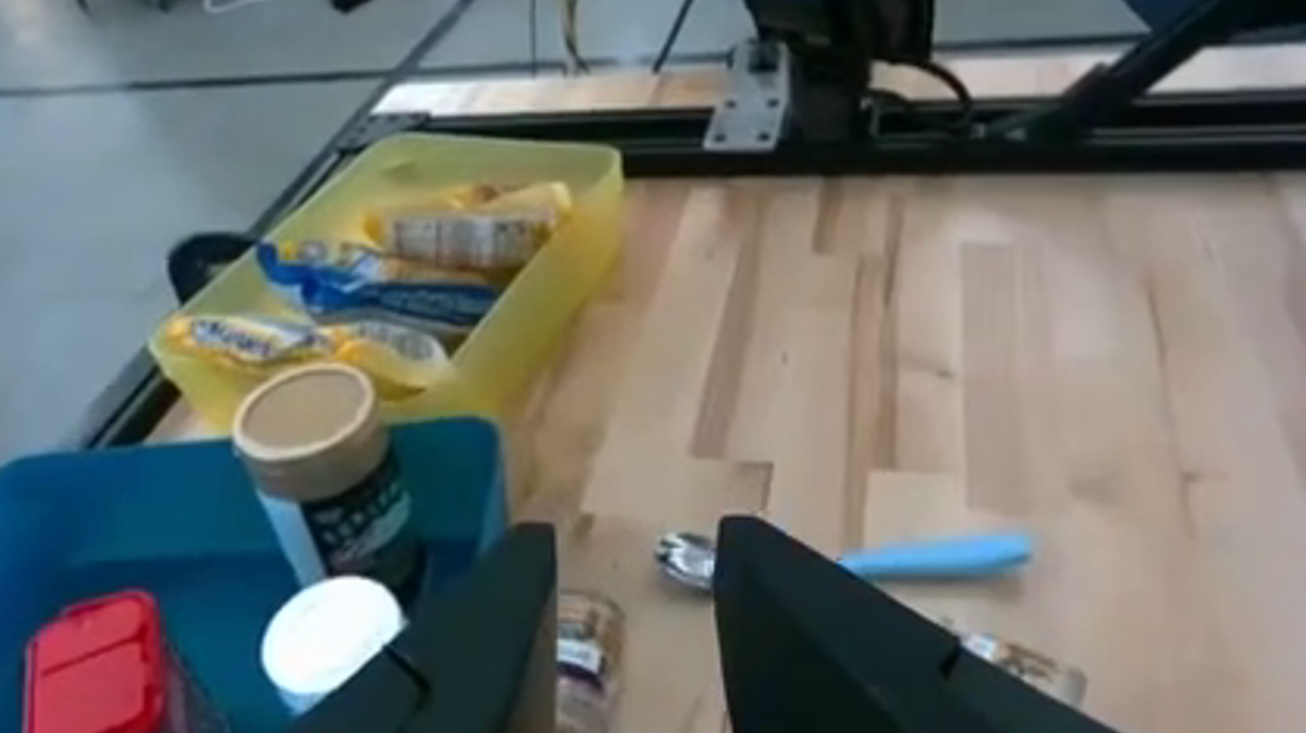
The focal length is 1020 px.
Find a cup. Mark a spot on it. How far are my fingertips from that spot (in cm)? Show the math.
Where the fingertips would meet: at (638, 559), depth ~ 11.0 cm
Cup: at (311, 446), depth ~ 38.6 cm
Ahead = object depth - fingertip depth = 38.6 - 11.0 = 27.6 cm
Right of the fingertips ~ -9.9 cm
Down from the fingertips ~ 0.6 cm
Straight-line distance = sqrt(ahead**2 + right**2 + down**2) = sqrt(27.6**2 + (-9.9)**2 + 0.6**2) = 29.3 cm
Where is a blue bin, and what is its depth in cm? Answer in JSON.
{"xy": [7, 606], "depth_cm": 47.9}
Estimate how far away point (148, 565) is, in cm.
51.0
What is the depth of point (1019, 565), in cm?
42.1
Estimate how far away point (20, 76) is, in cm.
397.2
